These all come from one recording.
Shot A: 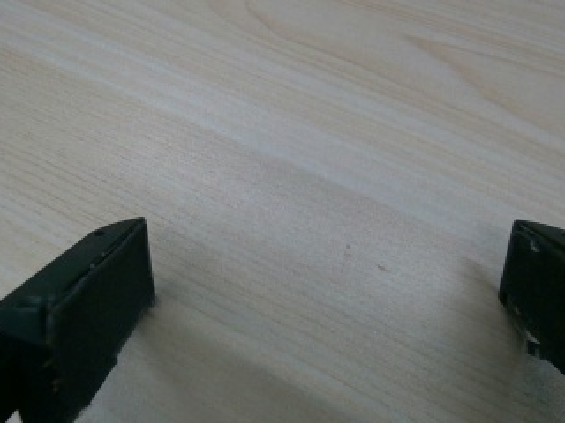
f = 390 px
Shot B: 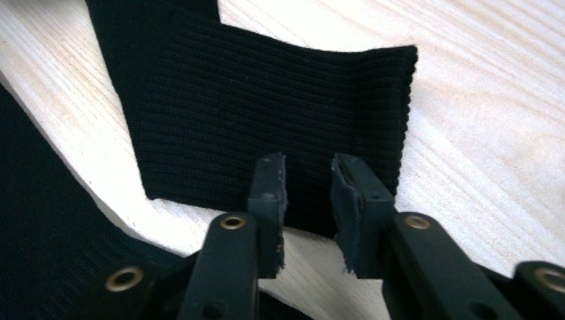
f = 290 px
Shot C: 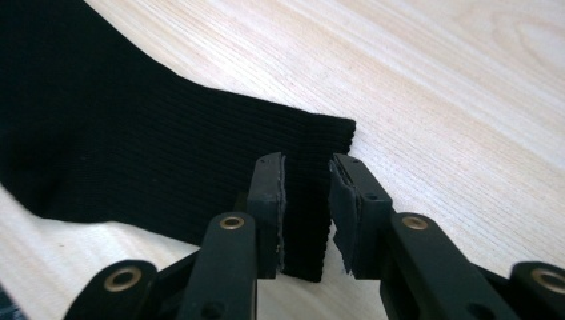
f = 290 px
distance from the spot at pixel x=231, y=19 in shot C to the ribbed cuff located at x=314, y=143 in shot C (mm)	95
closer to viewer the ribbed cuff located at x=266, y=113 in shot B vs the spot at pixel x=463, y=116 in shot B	ribbed cuff located at x=266, y=113 in shot B
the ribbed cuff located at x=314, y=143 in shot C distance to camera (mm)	122
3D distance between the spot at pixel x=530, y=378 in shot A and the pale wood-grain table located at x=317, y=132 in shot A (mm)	88
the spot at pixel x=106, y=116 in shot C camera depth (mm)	142
